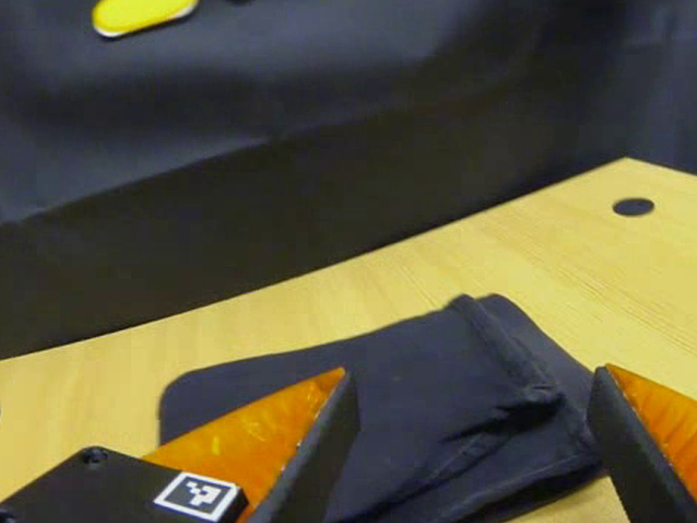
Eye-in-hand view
Operator: How far into the scene is the spot at pixel 179,209, counting from the camera in centimeters? No need to be exact. Leave out the unit.
Robot: 50
Operator: Is the spot at pixel 691,367 farther from the camera than the spot at pixel 674,279, or is it the other way around?
Robot: spot at pixel 674,279
Operator: depth of the spot at pixel 127,151
Report lengths in centimeters. No need to be exact. Leave out the unit.
Robot: 46
Operator: Estimate how far from the lens the spot at pixel 411,112 is. Report lengths in centimeters. No need to be exact. Leave out the unit.
Robot: 51
Operator: Could you figure out which of the spot at pixel 190,39 and the spot at pixel 282,239 is farther away?
Robot: spot at pixel 282,239
Operator: How far from the spot at pixel 691,367 is the spot at pixel 411,112 in centimeters? No need to be exact. Leave out the unit.
Robot: 41
